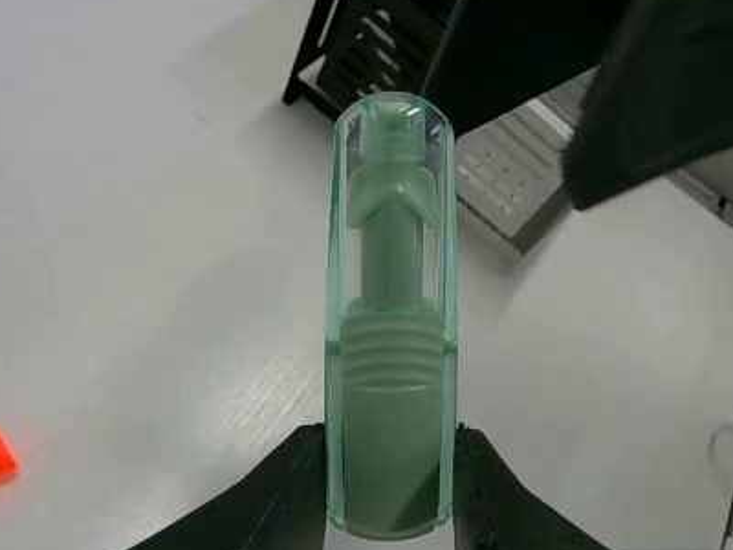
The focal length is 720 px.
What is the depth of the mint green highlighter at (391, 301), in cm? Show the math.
Physical span ~ 9.6 cm
Opposite edges: (391, 92), (391, 539)
Span in the image = 539 - 92 = 447 px
Depth = focal length * physical span / span in the image = 720 * 9.6 / 447 = 15.5 cm
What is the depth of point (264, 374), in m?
0.439
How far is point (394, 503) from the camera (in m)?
0.144
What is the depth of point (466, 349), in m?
0.507
